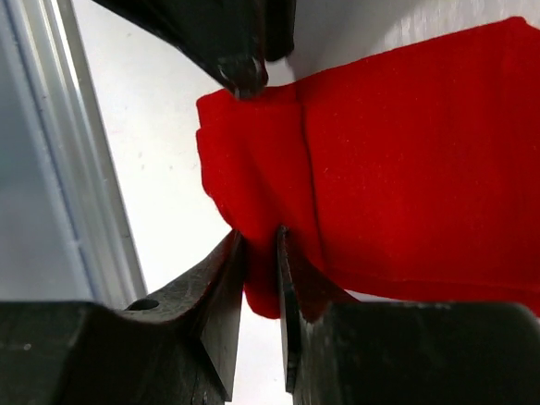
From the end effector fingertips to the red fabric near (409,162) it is 0.064 m.
